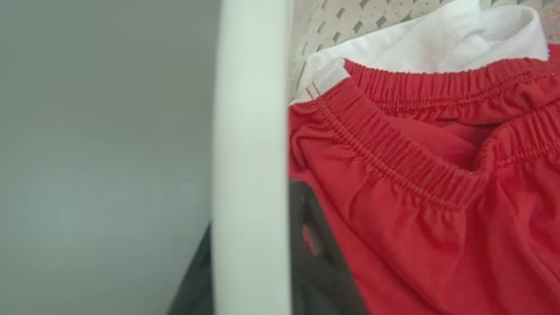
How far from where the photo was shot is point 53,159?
226mm

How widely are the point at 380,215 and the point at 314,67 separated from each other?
6.5cm

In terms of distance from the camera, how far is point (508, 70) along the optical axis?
0.196 m

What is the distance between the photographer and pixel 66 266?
0.214 meters

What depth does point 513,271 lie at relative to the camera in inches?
6.83

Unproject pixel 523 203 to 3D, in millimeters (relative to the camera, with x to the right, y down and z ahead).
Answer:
(91, 18, 177)

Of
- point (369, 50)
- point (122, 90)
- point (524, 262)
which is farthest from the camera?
point (122, 90)

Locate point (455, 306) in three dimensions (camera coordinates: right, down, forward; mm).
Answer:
(66, 56, 176)

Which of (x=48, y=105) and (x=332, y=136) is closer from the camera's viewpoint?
(x=332, y=136)

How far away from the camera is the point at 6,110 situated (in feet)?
0.753

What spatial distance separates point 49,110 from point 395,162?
17.0 cm

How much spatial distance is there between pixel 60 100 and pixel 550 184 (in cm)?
22.2

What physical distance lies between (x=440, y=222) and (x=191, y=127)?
5.05 inches

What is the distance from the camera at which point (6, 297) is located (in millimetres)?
207

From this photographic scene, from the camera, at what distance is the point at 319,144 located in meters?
0.174

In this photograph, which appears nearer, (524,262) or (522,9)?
(524,262)

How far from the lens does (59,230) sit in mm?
218

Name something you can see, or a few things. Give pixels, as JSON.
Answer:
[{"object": "white handle", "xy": [249, 99]}]
